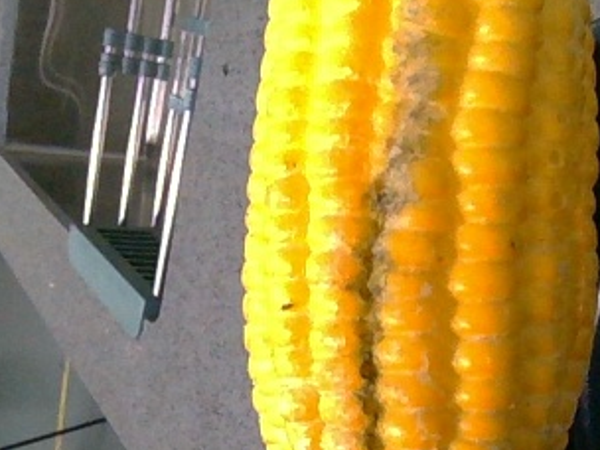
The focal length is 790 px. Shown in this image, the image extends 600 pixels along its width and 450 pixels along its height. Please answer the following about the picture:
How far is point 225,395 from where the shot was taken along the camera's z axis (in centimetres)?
45.7

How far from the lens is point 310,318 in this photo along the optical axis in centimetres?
8.8

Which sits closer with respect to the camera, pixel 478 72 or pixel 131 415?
pixel 478 72

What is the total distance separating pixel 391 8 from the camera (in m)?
0.087

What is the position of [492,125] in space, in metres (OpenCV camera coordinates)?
(0.020, -0.010, 0.084)

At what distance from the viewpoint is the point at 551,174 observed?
0.087 metres

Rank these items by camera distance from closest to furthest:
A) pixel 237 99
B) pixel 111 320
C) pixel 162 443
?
pixel 237 99 < pixel 162 443 < pixel 111 320

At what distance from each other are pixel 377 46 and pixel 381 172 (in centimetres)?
1.4

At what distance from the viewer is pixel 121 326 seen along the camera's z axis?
1.975 feet

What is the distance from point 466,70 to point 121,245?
60.3 centimetres

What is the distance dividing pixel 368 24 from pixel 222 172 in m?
0.398

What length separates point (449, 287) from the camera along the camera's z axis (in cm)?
8.3

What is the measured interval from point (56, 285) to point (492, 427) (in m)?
0.718

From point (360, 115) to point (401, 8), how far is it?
0.038 ft

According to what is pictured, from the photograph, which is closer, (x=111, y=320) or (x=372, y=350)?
(x=372, y=350)

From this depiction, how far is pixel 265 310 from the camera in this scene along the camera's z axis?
0.091 m

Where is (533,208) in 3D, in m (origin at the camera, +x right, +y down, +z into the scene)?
(0.026, -0.002, 0.086)

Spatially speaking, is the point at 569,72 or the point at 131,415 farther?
the point at 131,415

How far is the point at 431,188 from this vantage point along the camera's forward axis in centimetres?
8.3

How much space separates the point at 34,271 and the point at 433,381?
78.4cm

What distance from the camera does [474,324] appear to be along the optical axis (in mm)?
82

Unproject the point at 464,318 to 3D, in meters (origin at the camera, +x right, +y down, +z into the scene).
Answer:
(0.018, 0.010, 0.083)

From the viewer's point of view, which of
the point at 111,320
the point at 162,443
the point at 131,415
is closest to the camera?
the point at 162,443
